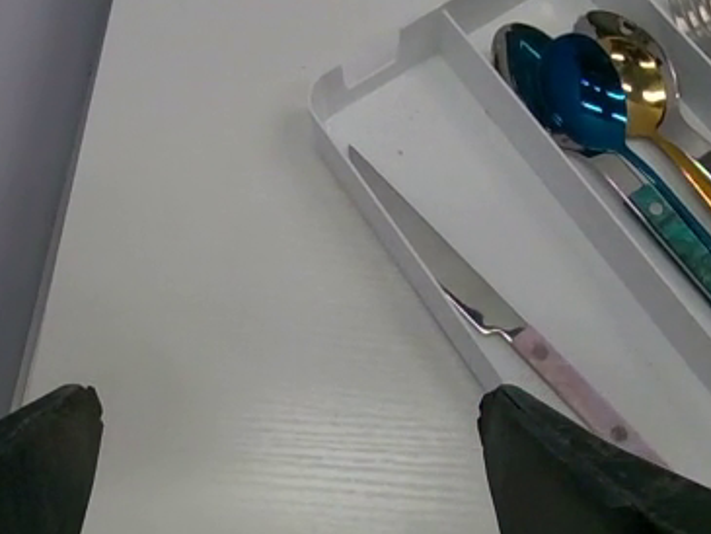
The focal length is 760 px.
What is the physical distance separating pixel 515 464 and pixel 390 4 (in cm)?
32.7

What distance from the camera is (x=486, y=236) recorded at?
353 millimetres

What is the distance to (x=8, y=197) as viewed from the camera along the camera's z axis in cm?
37.0

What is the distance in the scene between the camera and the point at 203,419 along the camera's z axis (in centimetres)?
33.2

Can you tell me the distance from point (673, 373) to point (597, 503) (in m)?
0.265

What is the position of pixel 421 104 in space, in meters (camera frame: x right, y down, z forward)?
(0.032, -0.079, 0.378)

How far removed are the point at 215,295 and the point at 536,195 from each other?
156mm

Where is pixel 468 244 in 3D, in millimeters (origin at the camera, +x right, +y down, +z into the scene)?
(51, -10, 352)

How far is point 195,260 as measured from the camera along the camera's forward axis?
358mm

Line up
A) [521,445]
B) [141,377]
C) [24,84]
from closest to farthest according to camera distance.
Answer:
1. [521,445]
2. [141,377]
3. [24,84]

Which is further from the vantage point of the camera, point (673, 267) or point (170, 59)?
point (170, 59)

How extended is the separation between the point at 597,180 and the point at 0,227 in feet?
0.932

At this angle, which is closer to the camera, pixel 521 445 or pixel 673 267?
pixel 521 445

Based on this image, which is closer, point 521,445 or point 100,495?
point 521,445

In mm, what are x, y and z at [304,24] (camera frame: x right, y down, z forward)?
(-27, -126, 402)

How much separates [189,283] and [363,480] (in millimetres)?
121

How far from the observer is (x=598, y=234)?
342 millimetres

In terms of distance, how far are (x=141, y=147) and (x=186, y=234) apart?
55 millimetres

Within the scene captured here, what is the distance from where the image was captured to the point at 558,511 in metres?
0.101

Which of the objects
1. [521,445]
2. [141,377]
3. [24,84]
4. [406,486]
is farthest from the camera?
[24,84]

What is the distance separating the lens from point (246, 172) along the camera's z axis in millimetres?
373

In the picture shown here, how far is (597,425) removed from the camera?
31.9cm

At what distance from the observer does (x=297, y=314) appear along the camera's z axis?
347 millimetres
